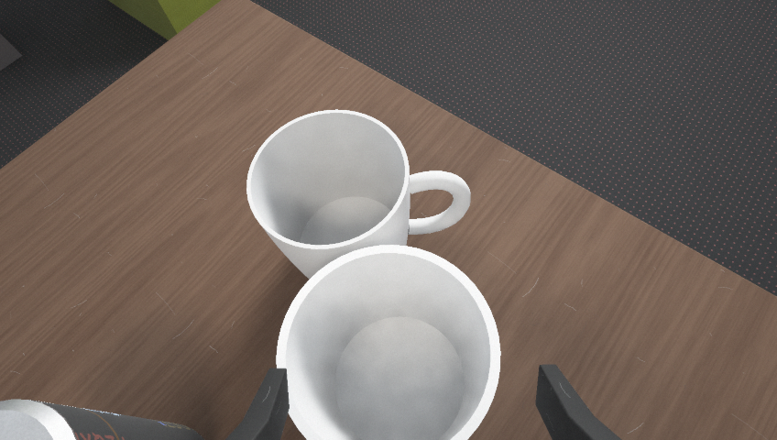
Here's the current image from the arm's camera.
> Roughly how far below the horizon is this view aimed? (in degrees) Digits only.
62
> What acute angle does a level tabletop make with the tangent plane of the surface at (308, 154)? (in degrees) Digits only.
87
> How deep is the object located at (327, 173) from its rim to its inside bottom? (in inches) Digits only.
3.2
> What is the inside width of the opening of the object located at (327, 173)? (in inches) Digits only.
3.1
